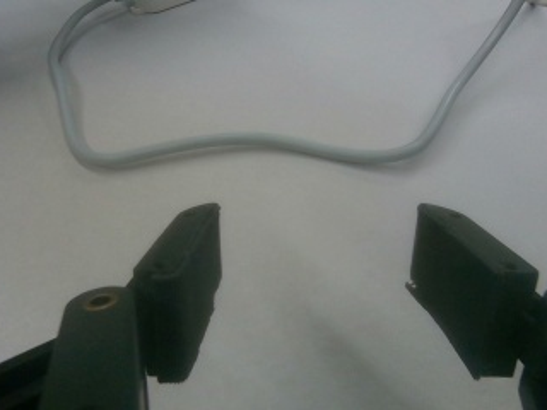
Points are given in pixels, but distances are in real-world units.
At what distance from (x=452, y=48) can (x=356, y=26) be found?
0.080 meters

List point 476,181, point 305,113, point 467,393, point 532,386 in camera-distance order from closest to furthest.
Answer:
point 532,386, point 467,393, point 476,181, point 305,113

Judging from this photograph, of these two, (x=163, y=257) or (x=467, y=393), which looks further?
(x=467, y=393)

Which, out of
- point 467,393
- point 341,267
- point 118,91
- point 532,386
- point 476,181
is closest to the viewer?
point 532,386

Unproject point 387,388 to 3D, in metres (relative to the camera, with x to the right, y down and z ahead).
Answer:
(0.041, 0.065, 0.130)

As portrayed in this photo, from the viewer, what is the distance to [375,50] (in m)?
0.283

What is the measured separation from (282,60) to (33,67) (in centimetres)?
19.8

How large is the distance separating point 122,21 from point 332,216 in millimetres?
294

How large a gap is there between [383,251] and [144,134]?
16.0 cm

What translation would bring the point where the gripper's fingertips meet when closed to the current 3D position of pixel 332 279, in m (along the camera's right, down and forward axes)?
(0.013, 0.026, 0.048)

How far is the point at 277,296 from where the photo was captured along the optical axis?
157mm

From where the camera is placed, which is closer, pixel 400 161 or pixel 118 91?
pixel 400 161

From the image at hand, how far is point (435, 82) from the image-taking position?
0.250 m

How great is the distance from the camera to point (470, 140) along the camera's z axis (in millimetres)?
211

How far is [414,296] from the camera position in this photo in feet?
0.500

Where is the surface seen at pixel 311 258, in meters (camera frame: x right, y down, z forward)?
(0.017, 0.024, 0.167)

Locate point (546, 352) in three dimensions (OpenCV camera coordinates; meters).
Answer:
(0.045, 0.024, 0.059)

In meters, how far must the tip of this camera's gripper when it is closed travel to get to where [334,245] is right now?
0.062

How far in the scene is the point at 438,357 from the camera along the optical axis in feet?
0.446

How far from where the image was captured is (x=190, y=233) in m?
0.082

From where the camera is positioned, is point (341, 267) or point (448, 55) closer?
point (341, 267)

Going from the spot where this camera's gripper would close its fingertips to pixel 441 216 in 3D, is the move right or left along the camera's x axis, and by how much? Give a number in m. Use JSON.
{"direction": "right", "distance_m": 0.029}

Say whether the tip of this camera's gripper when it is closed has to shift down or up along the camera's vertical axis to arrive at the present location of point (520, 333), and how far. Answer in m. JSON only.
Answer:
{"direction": "down", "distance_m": 0.018}

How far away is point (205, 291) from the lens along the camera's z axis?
83 mm

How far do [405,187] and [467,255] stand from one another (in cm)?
12.1

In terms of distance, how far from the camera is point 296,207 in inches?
7.37

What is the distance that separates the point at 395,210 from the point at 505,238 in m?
0.050
